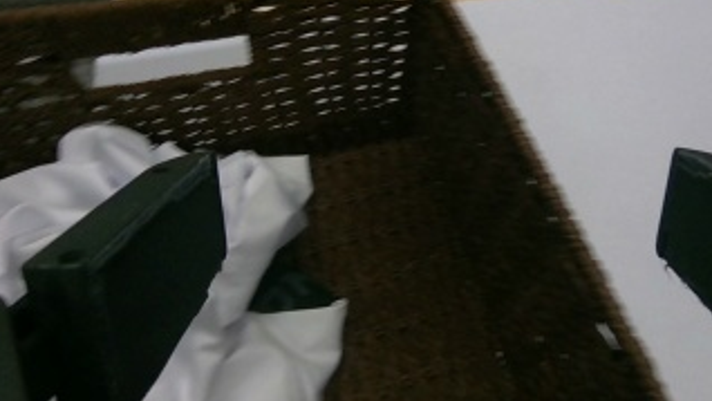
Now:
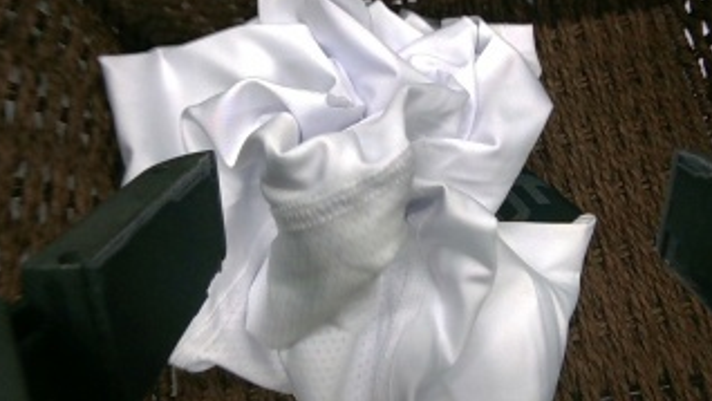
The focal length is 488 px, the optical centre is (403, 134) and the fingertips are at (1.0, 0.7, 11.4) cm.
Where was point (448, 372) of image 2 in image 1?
out of view
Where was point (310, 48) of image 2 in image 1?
[97, 180]
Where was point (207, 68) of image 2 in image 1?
[5, 202]
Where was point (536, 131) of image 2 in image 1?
[276, 231]
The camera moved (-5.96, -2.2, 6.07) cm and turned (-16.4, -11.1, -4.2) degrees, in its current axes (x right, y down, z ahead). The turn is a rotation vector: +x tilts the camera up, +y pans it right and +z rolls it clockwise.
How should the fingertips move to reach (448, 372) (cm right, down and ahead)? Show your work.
In image 1: out of view, so can't triangulate
Estimated depth ≈ 15.7 cm
Right of the camera = (x - centre x) * depth / focal length = (448 - 403) * 15.7 / 488 = 1.4 cm
Down from the camera = (y - centre y) * depth / focal length = (372 - 134) * 15.7 / 488 = 7.7 cm
From the fingertips = (right, down, depth) - fingertips = (1.4, 7.7, 15.7) - (1.0, 0.7, 11.4) = (0.4, 7.0, 4.3) cm
Between the fingers? no
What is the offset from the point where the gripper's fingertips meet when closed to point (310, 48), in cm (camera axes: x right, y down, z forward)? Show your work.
In image 1: (97, 180)
Lens distortion: small
With the camera's turn undone = (97, 180) rotated by (16.4, 11.1, 4.2) degrees = (214, 23)
Shift in x = 214 - 310 = -96 px
Pixels from centre = 214 - 403 = -189 px
Depth = (focal length * move right - pixels from centre * move ahead) / shift = (488 * (-5.96) - (-189) * 6.07) / (-96) = (-2908.48 - (-1147.23)) / (-96) = -1761.25 / (-96) = 18.3 cm
Right of the camera = (x - centre x) * depth / focal length = (310 - 403) * 18.3 / 488 = -3.5 cm
Down from the camera = (y - centre y) * depth / focal length = (48 - 134) * 18.3 / 488 = -3.2 cm
From the fingertips = (right, down, depth) - fingertips = (-3.5, -3.2, 18.3) - (1.0, 0.7, 11.4) = (-4.5, -3.9, 6.9) cm
Between the fingers? no
